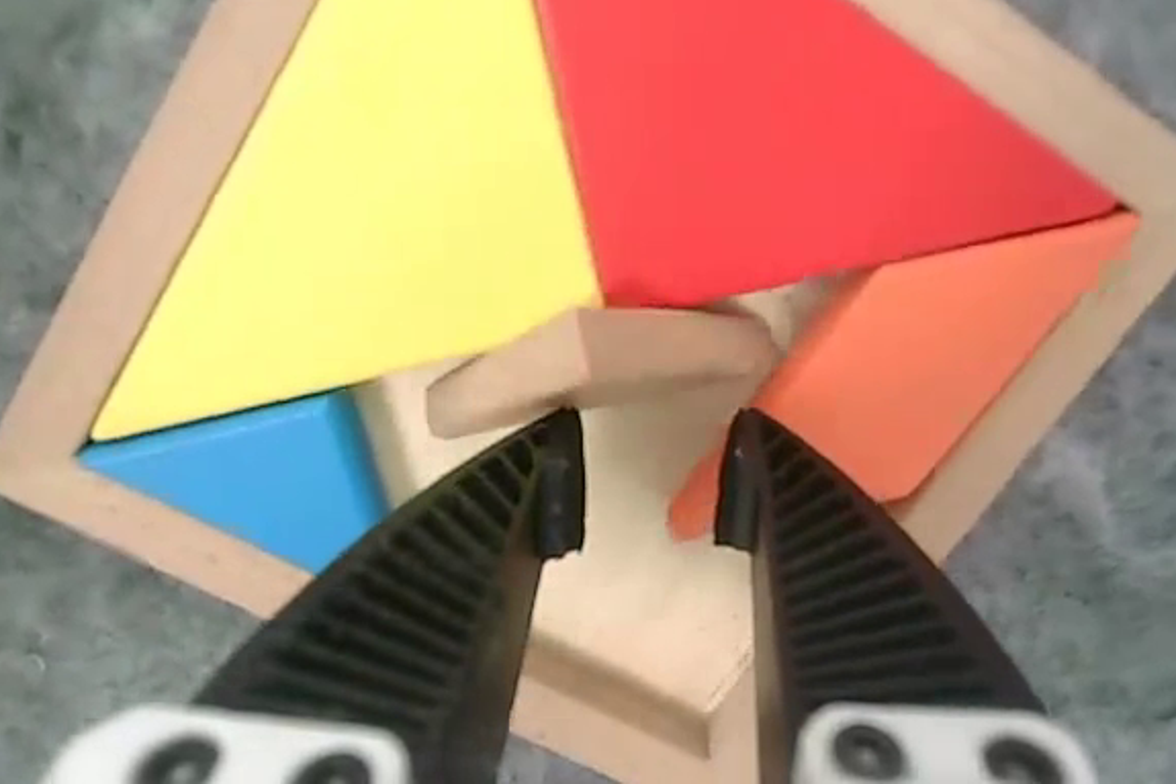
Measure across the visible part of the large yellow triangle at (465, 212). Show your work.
Real size ≈ 4.5 cm
Edges: (264, 106), (597, 283)
Size in pixels = √((597 − 264)² + (283 − 106)²) = 377 px
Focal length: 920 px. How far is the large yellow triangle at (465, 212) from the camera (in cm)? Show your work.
Distance = focal length × real size / size in pixels = 920 × 4.5 / 377 = 11.0 cm
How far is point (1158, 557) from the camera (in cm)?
14.8
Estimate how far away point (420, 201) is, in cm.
11.5
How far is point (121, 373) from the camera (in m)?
0.119
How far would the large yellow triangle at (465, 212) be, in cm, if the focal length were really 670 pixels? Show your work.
Distance = focal length × real size / size in pixels = 670 × 4.5 / 377 = 8.0 cm
